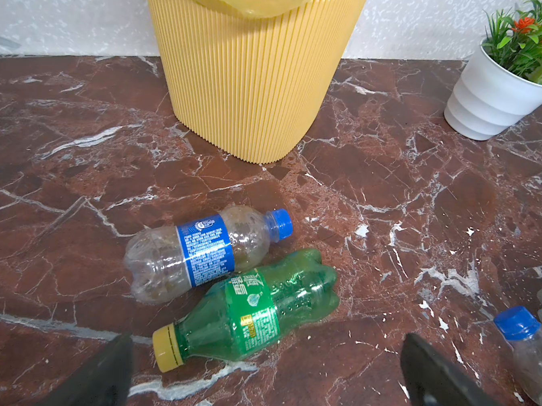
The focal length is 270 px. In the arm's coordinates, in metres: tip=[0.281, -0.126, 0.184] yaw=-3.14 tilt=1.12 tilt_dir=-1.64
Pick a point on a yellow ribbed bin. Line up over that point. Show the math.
Yellow ribbed bin: pixel (250, 73)
Where the gripper would land: (232, 392)
Gap right in the picture ≈ -0.007 m (measured parallel to the ground, though from here the point appears right of the landing spot)
Gap up in the picture ≈ 0.234 m
Picture right, in the arm's axes = (cos(yaw), sin(yaw)) = (cos(-3.14), sin(-3.14)) = (-1.000, -0.002)
Picture up, in the arm's axes = (-sin(yaw), cos(yaw)) = (0.002, -1.000)
Move = gap right × picture right + gap up × picture up = -0.007 × (-1.000, -0.002) + 0.234 × (0.002, -1.000) = (0.007, -0.234) m
Goal = tip + move = (0.281, -0.126) + (0.007, -0.234) = (0.288, -0.360) m
Length of the move = √(0.007² + (-0.234)²) = 0.234 m
Lined up already (within 0.02 m)? 0.234 ≥ 0.02, so no
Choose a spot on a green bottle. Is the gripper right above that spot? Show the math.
Green bottle: pixel (282, 295)
Where the gripper would land: (232, 392)
Gap right in the picture ≈ 0.033 m
Gap up in the picture ≈ 0.058 m
Picture right, in the arm's axes = (cos(yaw), sin(yaw)) = (cos(-3.14), sin(-3.14)) = (-1.000, -0.002)
Picture up, in the arm's axes = (-sin(yaw), cos(yaw)) = (0.002, -1.000)
Move = gap right × picture right + gap up × picture up = 0.033 × (-1.000, -0.002) + 0.058 × (0.002, -1.000) = (-0.033, -0.058) m
Goal = tip + move = (0.281, -0.126) + (-0.033, -0.058) = (0.248, -0.184) m
Length of the move = √((-0.033)² + (-0.058)²) = 0.067 m
Lined up (within 0.02 m)? 0.067 ≥ 0.02, so no
